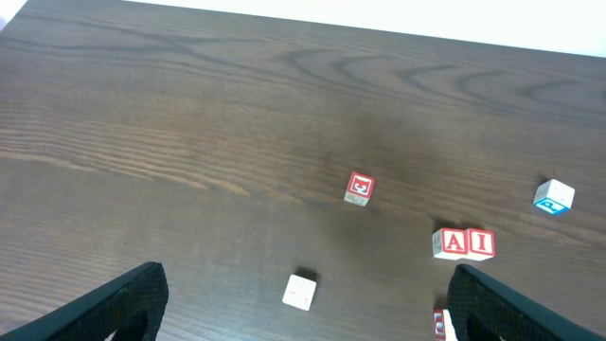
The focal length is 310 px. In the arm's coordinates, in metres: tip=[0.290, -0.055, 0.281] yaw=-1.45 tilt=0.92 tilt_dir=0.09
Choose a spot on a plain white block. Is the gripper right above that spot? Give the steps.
Plain white block: at (297, 297)
Spot straight below the gripper: (294, 311)
Offset right in the picture ≈ 0.003 m
Offset up in the picture ≈ 0.013 m
Picture right, in the arm's axes = (cos(yaw), sin(yaw)) = (cos(-1.45), sin(-1.45)) = (0.121, -0.993)
Picture up, in the arm's axes = (-sin(yaw), cos(yaw)) = (0.993, 0.121)
Move = offset right × picture right + offset up × picture up = 0.003 × (0.121, -0.993) + 0.013 × (0.993, 0.121) = (0.013, -0.001) m
New position = tip + move = (0.290, -0.055) + (0.013, -0.001) = (0.303, -0.056) m
Distance to move = √(0.013² + (-0.001)²) = 0.013 m
Lined up (within 0.02 m)? 0.013 < 0.02, so yes
